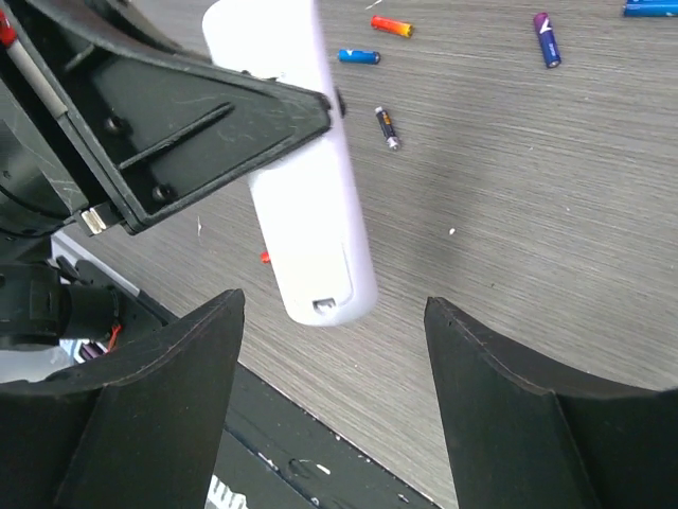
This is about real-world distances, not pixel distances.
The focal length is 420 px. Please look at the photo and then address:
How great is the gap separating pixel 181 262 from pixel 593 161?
402 millimetres

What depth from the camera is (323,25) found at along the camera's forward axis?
1.376ft

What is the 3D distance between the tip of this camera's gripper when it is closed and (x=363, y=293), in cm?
3.9

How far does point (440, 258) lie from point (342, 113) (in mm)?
180

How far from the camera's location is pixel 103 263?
0.532 m

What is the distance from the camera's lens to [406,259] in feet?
1.110

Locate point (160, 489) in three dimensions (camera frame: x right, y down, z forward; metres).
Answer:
(-0.037, 0.048, 0.084)

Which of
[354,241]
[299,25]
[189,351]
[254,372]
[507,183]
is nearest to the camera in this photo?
[189,351]

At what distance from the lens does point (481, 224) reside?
31.5 centimetres

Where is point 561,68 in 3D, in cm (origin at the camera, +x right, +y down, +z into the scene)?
(16.4, -13.8, 30.4)

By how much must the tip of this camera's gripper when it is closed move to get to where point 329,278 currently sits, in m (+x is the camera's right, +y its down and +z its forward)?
(-0.002, -0.008, 0.031)

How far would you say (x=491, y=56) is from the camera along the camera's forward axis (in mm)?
331

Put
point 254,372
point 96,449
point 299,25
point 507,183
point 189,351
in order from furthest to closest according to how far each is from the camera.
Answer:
point 254,372
point 507,183
point 299,25
point 189,351
point 96,449

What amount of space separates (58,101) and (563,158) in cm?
30.0

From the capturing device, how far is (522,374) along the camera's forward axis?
79mm

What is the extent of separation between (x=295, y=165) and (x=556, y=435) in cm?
13.1

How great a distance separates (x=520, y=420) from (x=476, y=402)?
0.077 ft

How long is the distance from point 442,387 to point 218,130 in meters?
0.119

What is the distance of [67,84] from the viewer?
144mm

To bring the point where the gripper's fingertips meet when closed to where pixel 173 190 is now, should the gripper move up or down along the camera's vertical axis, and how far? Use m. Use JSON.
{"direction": "up", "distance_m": 0.043}

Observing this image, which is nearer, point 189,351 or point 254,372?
point 189,351

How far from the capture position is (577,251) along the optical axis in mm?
281

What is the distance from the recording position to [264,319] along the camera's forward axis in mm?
397

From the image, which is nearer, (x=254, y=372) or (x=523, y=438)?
(x=523, y=438)

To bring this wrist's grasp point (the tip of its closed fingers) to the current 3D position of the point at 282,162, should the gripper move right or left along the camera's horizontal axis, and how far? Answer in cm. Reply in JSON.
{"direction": "left", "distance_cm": 2.0}

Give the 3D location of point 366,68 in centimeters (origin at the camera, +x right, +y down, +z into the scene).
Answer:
(2.4, -17.4, 38.7)
